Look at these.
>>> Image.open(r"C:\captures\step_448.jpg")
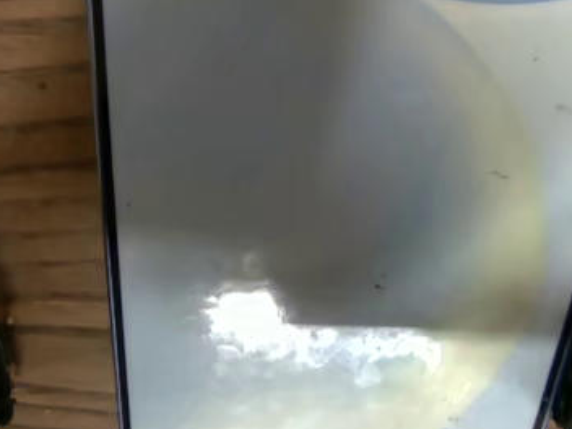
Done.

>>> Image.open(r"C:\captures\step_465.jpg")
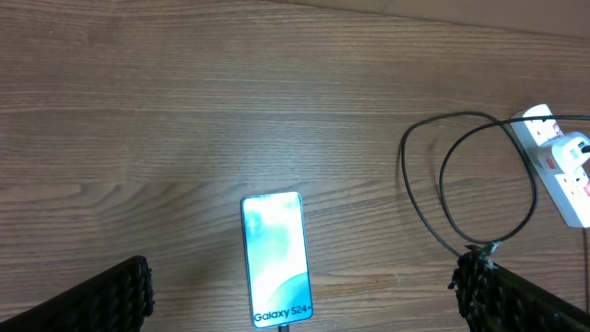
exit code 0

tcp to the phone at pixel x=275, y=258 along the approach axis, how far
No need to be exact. 21 cm
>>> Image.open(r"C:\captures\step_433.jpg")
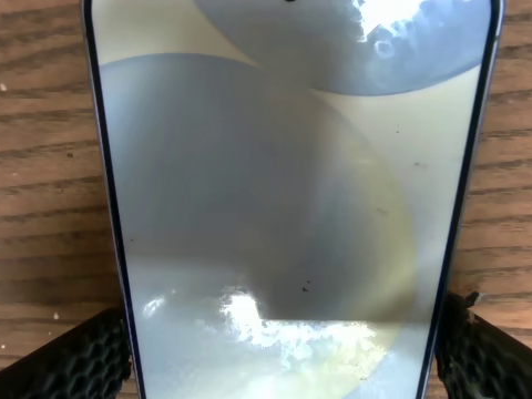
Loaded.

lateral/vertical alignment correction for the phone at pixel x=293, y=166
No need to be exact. right: 1 cm and up: 5 cm
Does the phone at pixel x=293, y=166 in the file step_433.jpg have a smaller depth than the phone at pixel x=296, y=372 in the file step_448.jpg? yep
